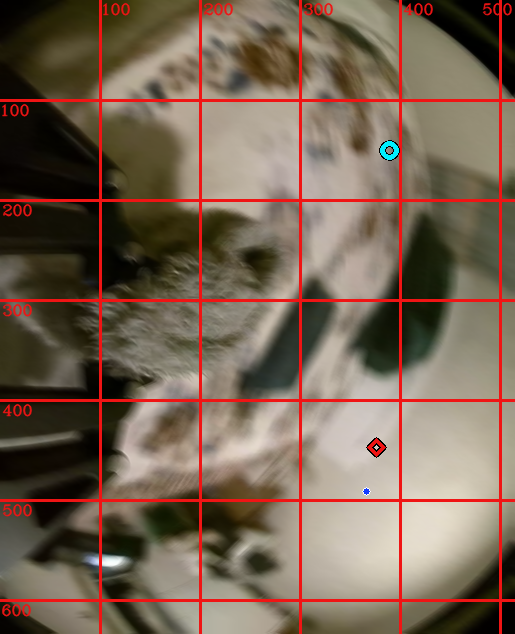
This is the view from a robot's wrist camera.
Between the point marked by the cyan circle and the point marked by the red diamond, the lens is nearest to the point marked by the cyan circle.
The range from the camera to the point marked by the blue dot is 136cm.
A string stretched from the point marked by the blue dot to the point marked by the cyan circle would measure 211cm.
